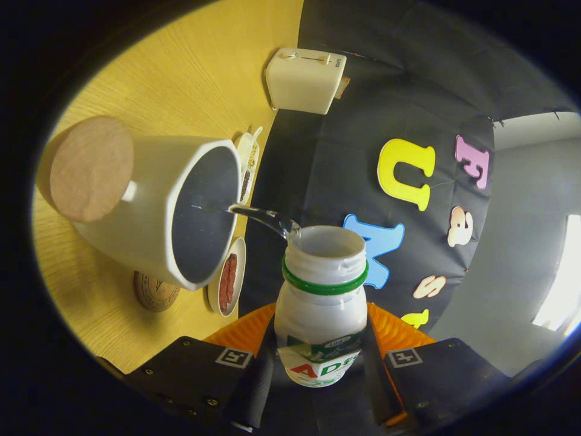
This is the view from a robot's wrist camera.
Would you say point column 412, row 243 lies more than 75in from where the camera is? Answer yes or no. No.
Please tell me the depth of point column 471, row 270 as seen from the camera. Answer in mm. Approximately 851mm.
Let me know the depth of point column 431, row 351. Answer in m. Approximately 0.051m.
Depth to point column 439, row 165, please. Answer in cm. Approximately 82.3cm.
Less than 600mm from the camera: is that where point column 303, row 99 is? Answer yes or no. Yes.
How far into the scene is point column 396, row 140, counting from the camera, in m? Approximately 0.797m.
